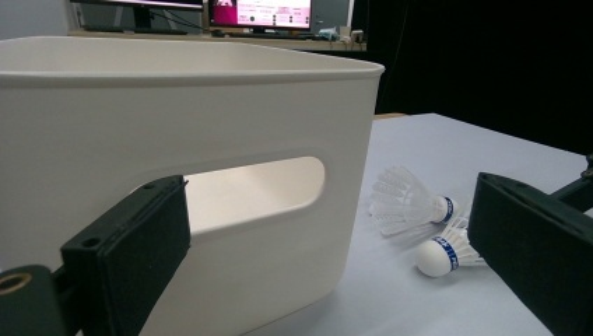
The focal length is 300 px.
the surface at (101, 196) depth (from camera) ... 10.1 cm
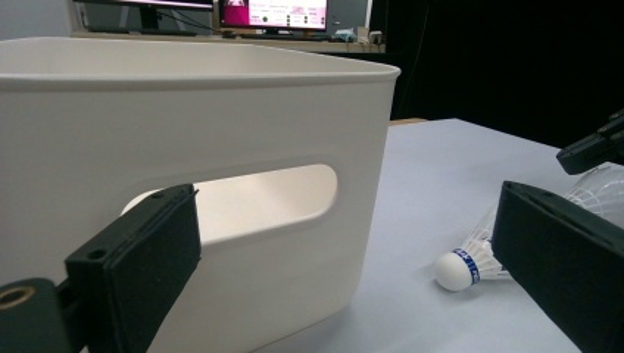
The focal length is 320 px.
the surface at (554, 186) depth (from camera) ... 40.5 cm
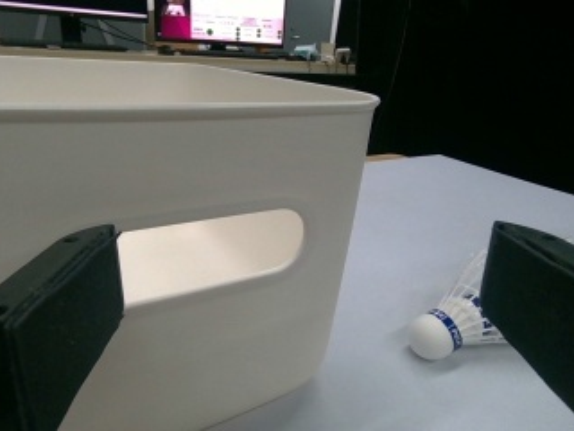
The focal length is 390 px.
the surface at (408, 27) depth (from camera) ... 141.0 cm
